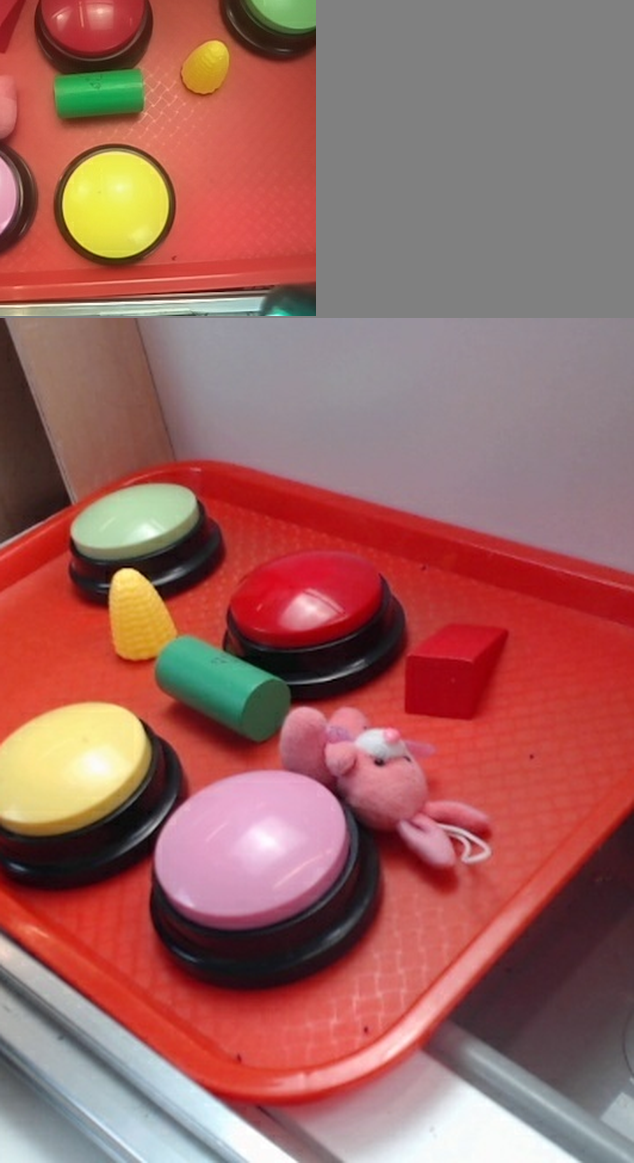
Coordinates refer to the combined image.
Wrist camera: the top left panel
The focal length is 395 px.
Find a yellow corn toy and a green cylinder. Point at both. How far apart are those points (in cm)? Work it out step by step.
Yellow corn toy: pixel (206, 66), depth ≈ 26.5 cm
Green cylinder: pixel (98, 94), depth ≈ 26.5 cm
Offset across the image ≈ 7.6 cm
Depth offset = 26.5 − 26.5 = 0.0 cm
Distance = √(offset across the image² + depth offset²) = √(7.6² + 0.0²) = 7.6 cm
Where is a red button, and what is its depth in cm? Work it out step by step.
Location: (93, 8)
Edges: (37, 10), (148, 10)
Span in pixels = 148 − 37 = 111 px
True span ≈ 7.6 cm
Depth = focal length × true span ÷ span in pixels = 395 × 7.6 ÷ 111 = 27.0 cm
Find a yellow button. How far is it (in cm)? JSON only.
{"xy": [116, 203], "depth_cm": 25.6}
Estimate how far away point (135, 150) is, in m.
0.270
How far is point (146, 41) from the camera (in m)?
0.284
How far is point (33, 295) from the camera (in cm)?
27.4
